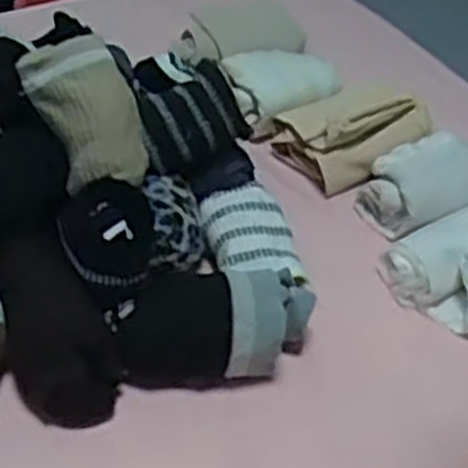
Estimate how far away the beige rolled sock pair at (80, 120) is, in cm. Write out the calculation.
Opposite edges: (72, 38), (137, 186)
Physical span ≈ 10.1 cm
Span in the image = √((137 - 72)² + (186 - 38)²) = 162 px
Focal length ≈ 930 px
Depth = focal length · physical span / span in the image = 930 · 10.1 / 162 = 58.0 cm
